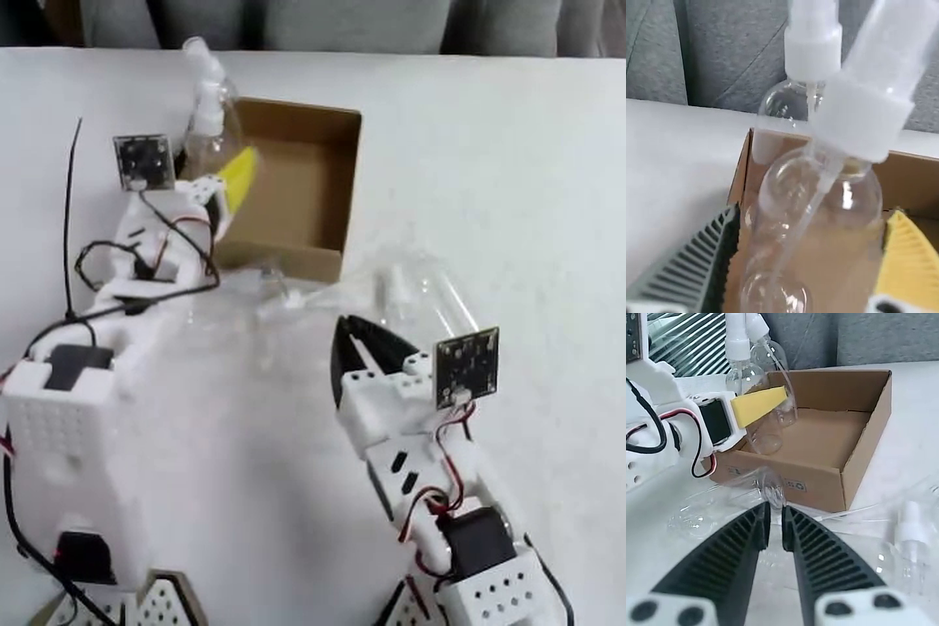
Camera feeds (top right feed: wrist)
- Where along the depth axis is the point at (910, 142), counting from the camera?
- Relative to the camera, the point at (910, 142) sits at a depth of 32.9 cm.
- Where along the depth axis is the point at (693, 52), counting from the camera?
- Relative to the camera, the point at (693, 52) sits at a depth of 27.9 cm.
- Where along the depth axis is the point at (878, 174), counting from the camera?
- Relative to the camera, the point at (878, 174) sits at a depth of 19.7 cm.
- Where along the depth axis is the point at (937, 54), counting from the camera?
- Relative to the camera, the point at (937, 54) sits at a depth of 27.5 cm.
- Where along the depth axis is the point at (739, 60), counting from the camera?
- Relative to the camera, the point at (739, 60) sits at a depth of 27.5 cm.
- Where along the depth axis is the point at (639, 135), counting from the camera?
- Relative to the camera, the point at (639, 135) sits at a depth of 25.1 cm.
